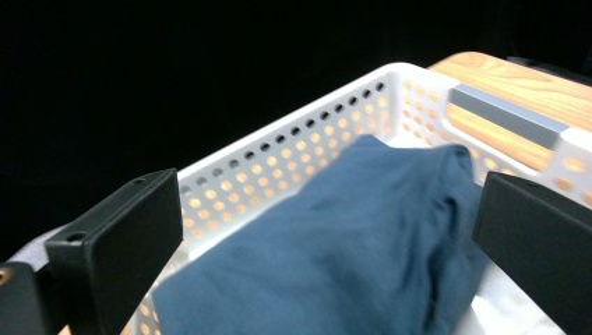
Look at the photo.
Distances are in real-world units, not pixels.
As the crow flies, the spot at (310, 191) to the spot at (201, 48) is 80.4 centimetres.
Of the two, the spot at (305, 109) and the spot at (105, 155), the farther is the spot at (105, 155).
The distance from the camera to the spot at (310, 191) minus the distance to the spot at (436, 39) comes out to -90.2 centimetres.
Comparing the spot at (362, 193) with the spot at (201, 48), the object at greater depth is the spot at (201, 48).
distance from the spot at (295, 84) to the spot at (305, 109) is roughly 83.9 centimetres
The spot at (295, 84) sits 107.2 centimetres from the camera.
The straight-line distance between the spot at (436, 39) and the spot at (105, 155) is 128.3 centimetres.
